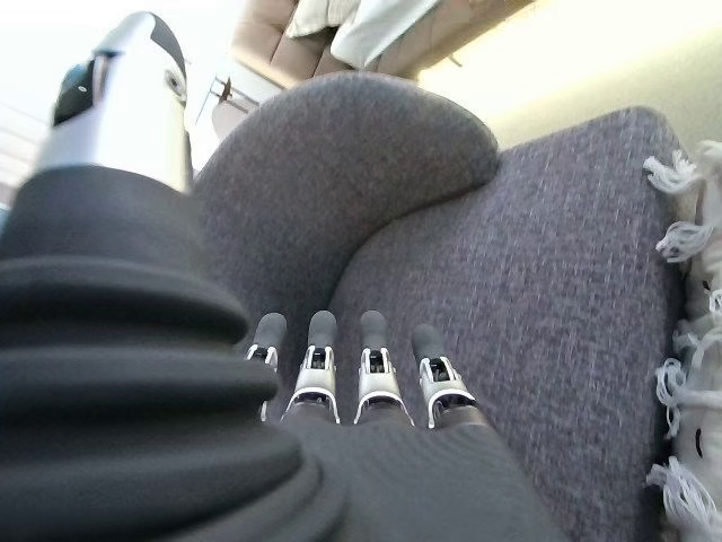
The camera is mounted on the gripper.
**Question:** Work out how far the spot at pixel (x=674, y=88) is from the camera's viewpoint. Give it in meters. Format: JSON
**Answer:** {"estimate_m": 0.799}

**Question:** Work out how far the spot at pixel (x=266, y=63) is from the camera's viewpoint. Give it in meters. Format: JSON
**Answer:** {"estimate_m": 2.062}

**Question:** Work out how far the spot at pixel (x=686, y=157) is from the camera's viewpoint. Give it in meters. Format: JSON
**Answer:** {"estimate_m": 0.379}

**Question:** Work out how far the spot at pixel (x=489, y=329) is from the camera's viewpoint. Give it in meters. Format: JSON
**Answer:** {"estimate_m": 0.431}

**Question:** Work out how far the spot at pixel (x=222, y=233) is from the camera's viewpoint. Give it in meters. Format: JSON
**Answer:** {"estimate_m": 0.786}

